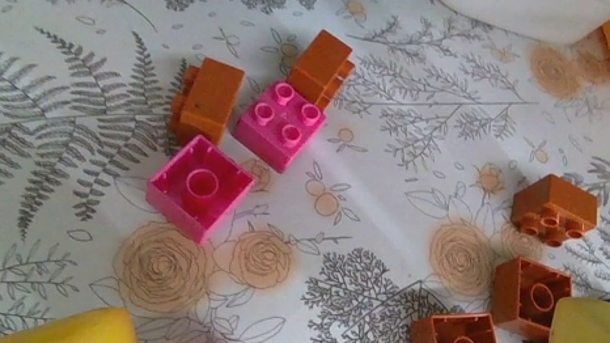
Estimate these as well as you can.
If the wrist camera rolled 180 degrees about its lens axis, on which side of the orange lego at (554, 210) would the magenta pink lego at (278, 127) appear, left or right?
right

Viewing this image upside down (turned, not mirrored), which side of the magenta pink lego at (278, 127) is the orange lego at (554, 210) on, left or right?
left

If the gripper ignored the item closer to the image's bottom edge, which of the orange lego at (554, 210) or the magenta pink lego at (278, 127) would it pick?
the magenta pink lego

